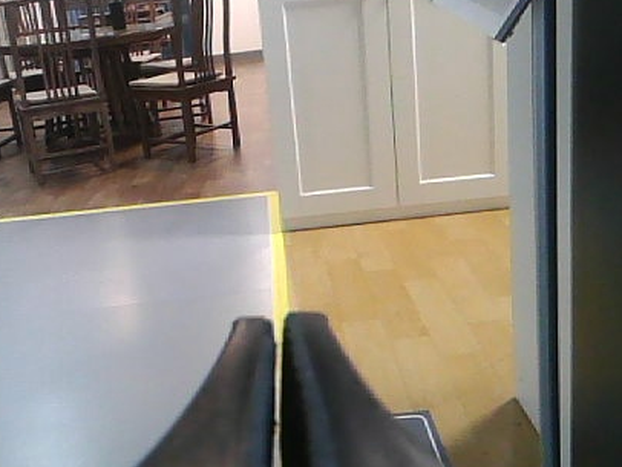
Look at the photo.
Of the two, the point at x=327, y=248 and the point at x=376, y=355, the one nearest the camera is the point at x=376, y=355.
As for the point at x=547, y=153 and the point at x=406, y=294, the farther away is the point at x=406, y=294.
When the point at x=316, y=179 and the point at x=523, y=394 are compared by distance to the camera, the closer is the point at x=523, y=394.
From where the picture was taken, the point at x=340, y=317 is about 2.13 meters away.
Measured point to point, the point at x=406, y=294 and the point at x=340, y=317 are 0.22 meters apart.
